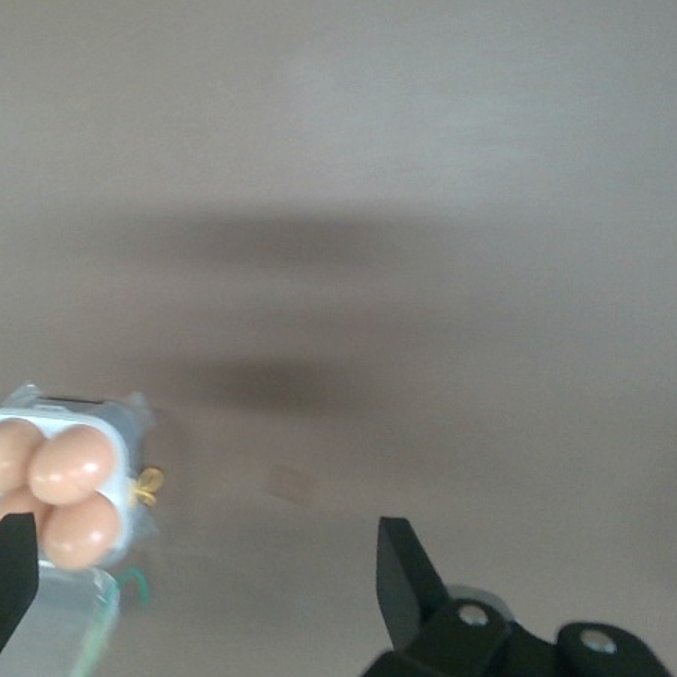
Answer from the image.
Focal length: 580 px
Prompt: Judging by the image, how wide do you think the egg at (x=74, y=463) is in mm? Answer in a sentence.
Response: Side to side, the width of the egg at (x=74, y=463) is about 50 mm.

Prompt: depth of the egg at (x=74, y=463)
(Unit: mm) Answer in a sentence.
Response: The egg at (x=74, y=463) sits 334 mm from the camera.

